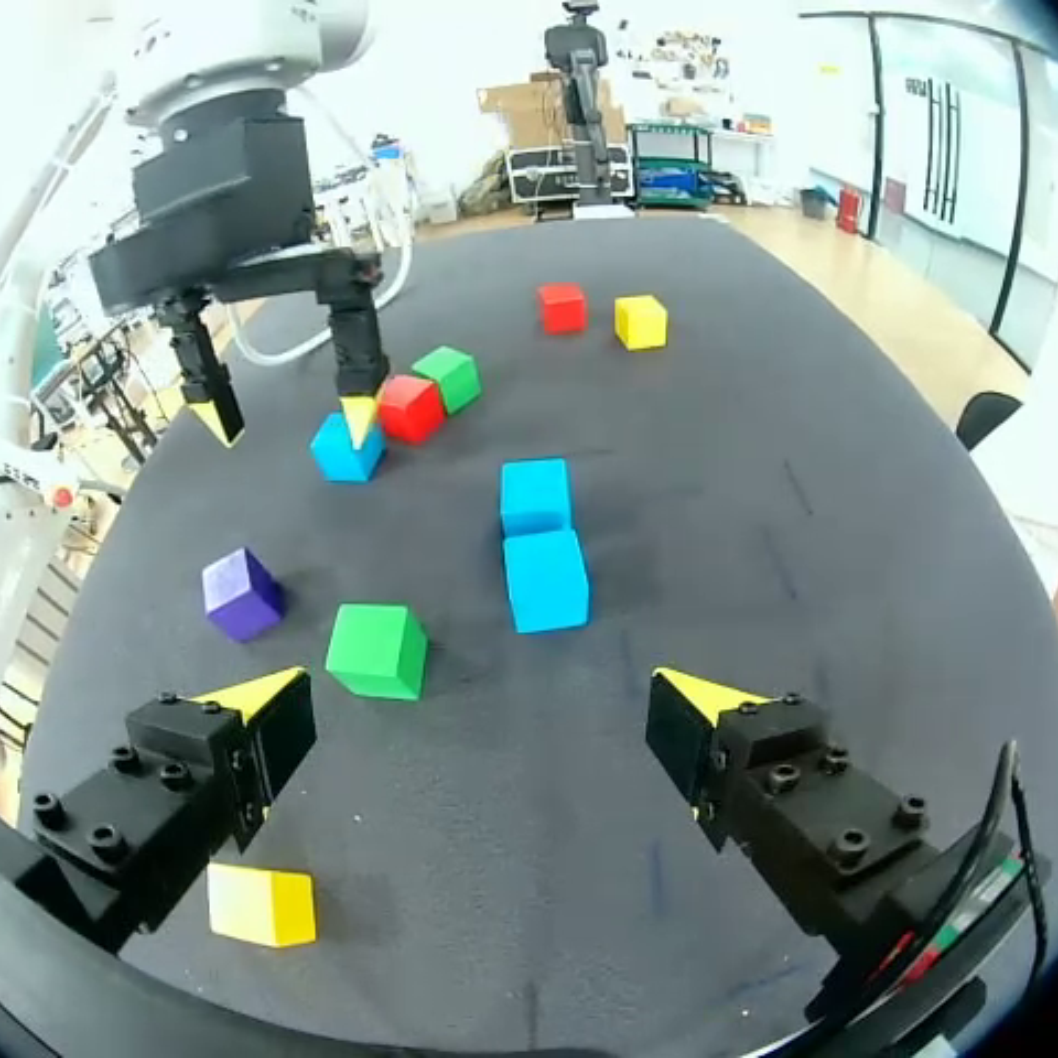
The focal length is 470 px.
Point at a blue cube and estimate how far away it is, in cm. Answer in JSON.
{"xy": [549, 585], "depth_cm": 17.2}
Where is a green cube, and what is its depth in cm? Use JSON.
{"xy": [446, 364], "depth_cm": 28.9}
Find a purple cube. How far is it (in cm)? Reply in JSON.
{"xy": [245, 605], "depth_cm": 19.5}
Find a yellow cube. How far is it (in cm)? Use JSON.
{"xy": [642, 320], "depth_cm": 30.2}
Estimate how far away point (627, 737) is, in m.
0.16
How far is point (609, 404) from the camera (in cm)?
28.3
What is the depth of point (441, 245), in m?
0.56
